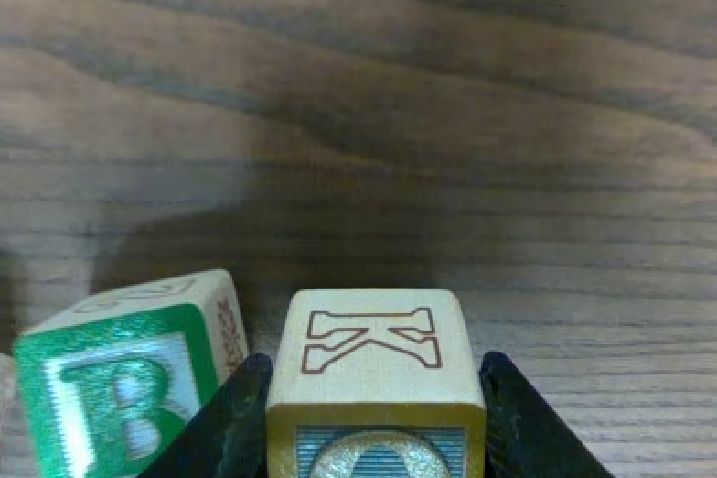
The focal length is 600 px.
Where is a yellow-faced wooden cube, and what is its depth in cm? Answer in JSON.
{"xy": [374, 400], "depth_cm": 7.6}
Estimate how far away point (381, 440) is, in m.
0.077
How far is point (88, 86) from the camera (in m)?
0.121
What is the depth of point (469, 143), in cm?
12.6
